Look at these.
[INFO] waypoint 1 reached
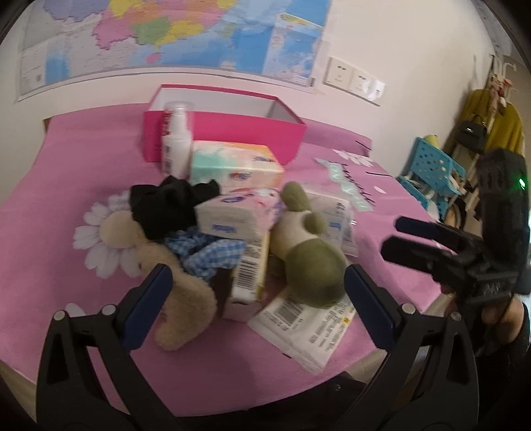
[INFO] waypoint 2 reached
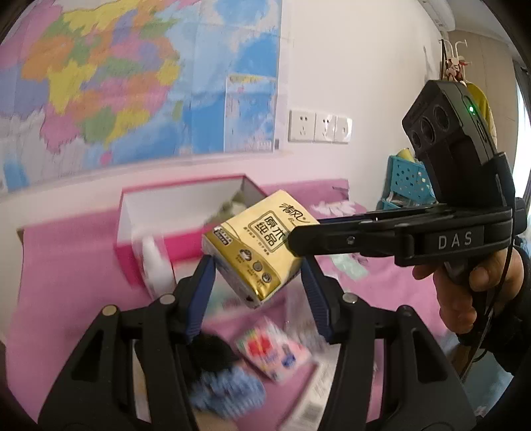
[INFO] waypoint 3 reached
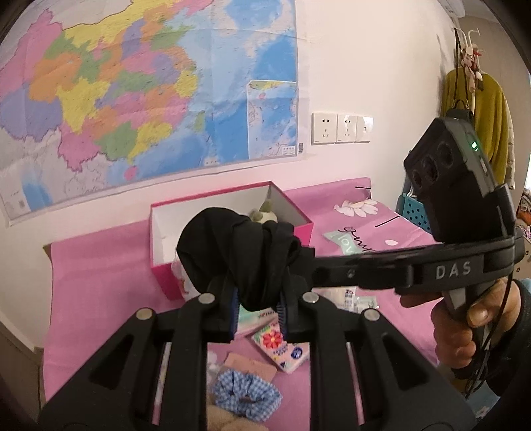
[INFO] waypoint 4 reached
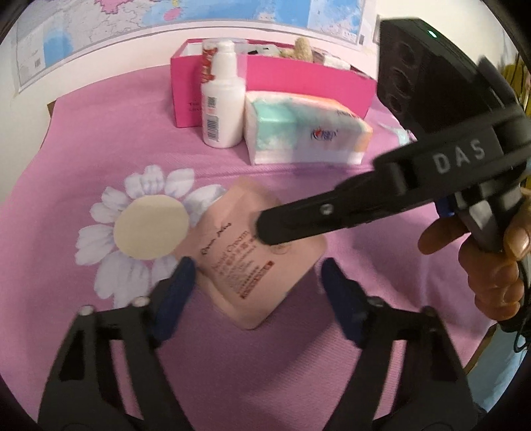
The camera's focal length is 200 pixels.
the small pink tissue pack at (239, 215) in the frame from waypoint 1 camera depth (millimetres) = 146
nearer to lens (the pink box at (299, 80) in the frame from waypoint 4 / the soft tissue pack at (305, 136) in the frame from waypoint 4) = soft tissue pack
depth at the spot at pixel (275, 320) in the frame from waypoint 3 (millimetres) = 255
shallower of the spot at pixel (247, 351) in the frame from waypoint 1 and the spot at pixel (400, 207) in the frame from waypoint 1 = spot at pixel (247, 351) in the frame from waypoint 1
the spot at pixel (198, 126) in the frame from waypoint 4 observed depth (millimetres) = 254
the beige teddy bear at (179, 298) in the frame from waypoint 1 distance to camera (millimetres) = 127
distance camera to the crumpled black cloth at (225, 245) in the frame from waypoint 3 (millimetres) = 104
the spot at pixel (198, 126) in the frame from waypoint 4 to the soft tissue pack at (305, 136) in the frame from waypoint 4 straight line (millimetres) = 152
